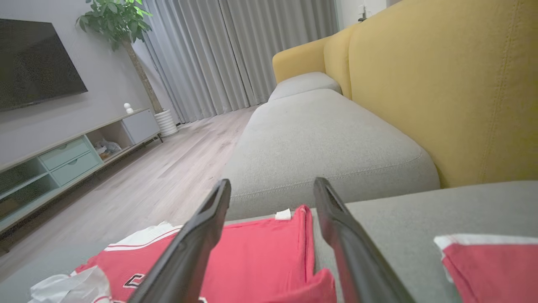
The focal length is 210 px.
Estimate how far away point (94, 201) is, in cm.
164.4
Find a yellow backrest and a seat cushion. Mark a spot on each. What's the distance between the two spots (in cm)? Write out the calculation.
Yellow backrest: at (443, 53), depth ≈ 40.1 cm
Seat cushion: at (312, 136), depth ≈ 61.8 cm
Offset across the image ≈ 26.1 cm
Depth offset = 61.8 − 40.1 = 21.7 cm
Distance = √(offset across the image² + depth offset²) = √(26.1² + 21.7²) = 33.9 cm
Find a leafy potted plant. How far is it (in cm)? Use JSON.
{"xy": [114, 17], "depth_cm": 238.2}
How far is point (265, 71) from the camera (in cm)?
331.0
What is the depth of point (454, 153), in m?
0.423
